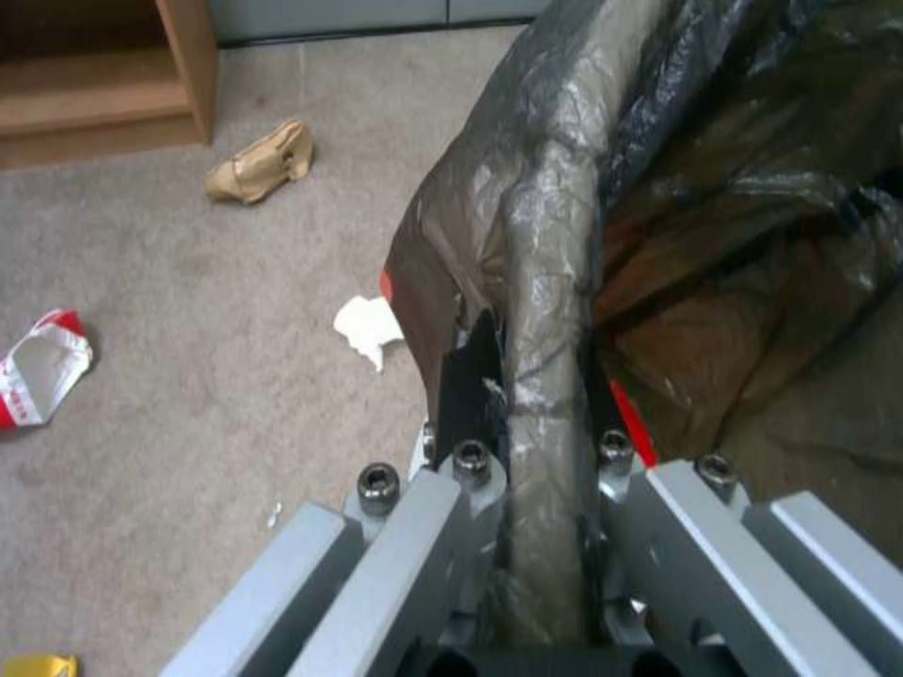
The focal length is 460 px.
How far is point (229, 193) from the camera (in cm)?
78.4
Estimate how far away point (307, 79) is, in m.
1.026
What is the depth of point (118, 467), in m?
0.563
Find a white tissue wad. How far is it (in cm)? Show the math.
Location: (370, 329)
Edge pixels: (347, 301), (388, 343)
Size in pixels = sqrt((388 - 347)^2 + (343 - 301)^2) = 59 px
Actual size: about 8.1 cm
Distance = focal length * actual size / size in pixels = 460 * 8.1 / 59 = 63.2 cm
